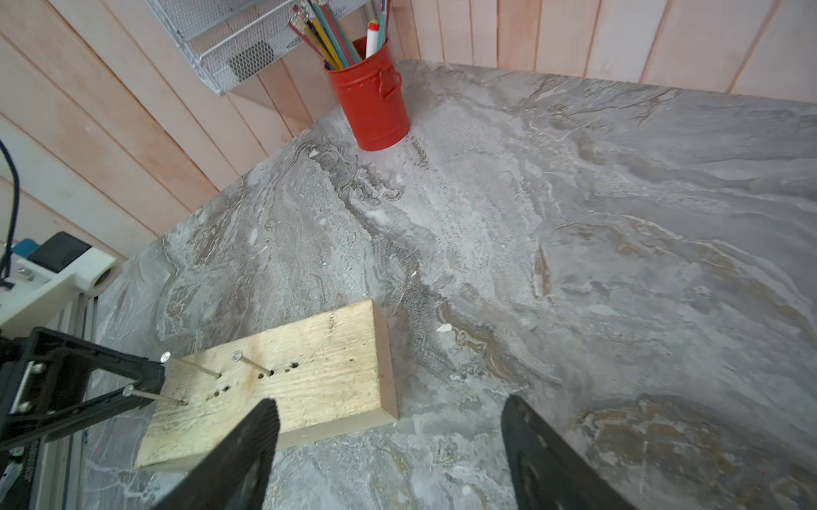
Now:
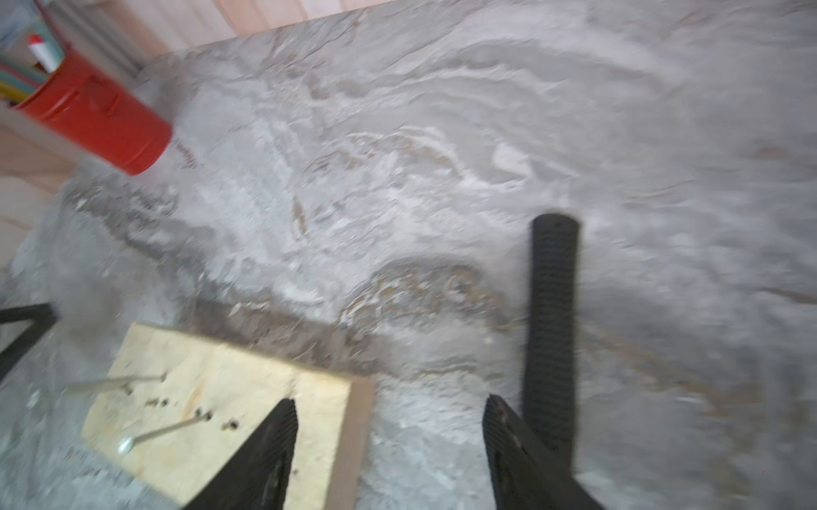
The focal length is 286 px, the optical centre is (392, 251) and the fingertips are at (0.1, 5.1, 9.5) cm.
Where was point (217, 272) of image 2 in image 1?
[431, 279]
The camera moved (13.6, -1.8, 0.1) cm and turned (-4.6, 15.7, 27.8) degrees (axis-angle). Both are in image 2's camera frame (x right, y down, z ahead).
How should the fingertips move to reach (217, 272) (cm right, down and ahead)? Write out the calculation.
Same point in image 1: (431, 279)
Lens distortion: small
Without the rotation = (431, 279) rotated by (4.6, -15.7, -27.8) degrees = (358, 254)
Disparity in x = 358 − 217 = 141 px
Pixels from centre = 358 − 392 = -34 px
Depth = (focal length × move right − pixels from centre × move ahead) / disparity = (286 × 13.6 − (-34) × 0.1) / 141 = (3889.6 − (-3.4)) / 141 = 3893 / 141 = 27.6 cm
Right of the camera = (x − centre x) × depth / focal length = (217 − 392) × 27.6 / 286 = -16.9 cm
Down from the camera = (y − centre y) × depth / focal length = (272 − 251) × 27.6 / 286 = 2.0 cm
From the fingertips = (right, down, depth) − fingertips = (-16.9, 2.0, 27.6) − (0.1, 5.1, 9.5) = (-17.0, -3.1, 18.1) cm
Between the fingers? no
